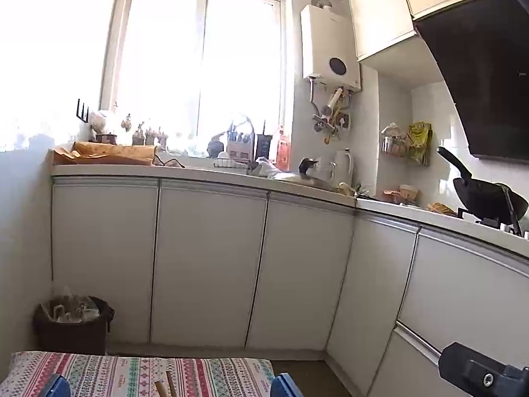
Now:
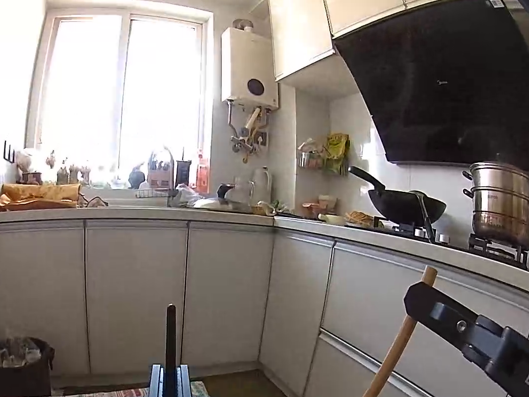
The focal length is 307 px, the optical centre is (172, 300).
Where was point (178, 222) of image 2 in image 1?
[258, 191]
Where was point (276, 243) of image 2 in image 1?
[356, 226]
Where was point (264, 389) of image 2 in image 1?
[327, 382]
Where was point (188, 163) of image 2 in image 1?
[269, 137]
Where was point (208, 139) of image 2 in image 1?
[289, 115]
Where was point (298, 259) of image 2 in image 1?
[379, 245]
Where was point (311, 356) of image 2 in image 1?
[383, 351]
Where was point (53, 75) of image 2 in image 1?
[129, 42]
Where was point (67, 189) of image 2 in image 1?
[142, 149]
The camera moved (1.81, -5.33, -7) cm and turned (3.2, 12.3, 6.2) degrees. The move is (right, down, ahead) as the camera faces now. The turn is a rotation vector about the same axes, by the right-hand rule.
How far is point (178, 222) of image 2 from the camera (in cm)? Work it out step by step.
In image 1: (258, 191)
Lens distortion: too large to triangulate
Depth: about 115.2 cm
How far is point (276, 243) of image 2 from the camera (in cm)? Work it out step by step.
In image 1: (356, 226)
Lens distortion: too large to triangulate
Depth: about 125.7 cm
